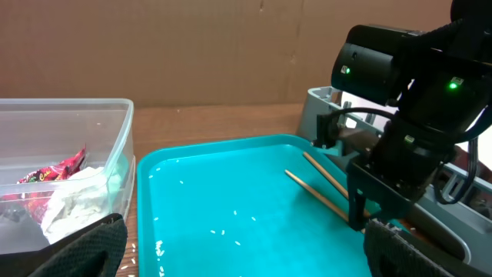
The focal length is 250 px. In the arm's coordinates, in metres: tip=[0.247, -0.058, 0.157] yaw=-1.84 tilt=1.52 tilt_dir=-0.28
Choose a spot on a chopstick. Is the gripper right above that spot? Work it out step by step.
Chopstick: at (339, 187)
Where the gripper would land: below the image
Offset right in the image ≈ 0.159 m
Offset up in the image ≈ 0.229 m
Image right, in the arm's axes = (cos(yaw), sin(yaw)) = (cos(-1.84), sin(-1.84)) = (-0.266, -0.964)
Image up, in the arm's axes = (-sin(yaw), cos(yaw)) = (0.964, -0.266)
Move = offset right × image right + offset up × image up = 0.159 × (-0.266, -0.964) + 0.229 × (0.964, -0.266) = (0.178, -0.214) m
Goal = tip + move = (0.247, -0.058) + (0.178, -0.214) = (0.425, -0.272) m
Distance to move = √(0.178² + (-0.214)²) = 0.278 m
Lined up (within 0.02 m)? 0.278 ≥ 0.02, so no
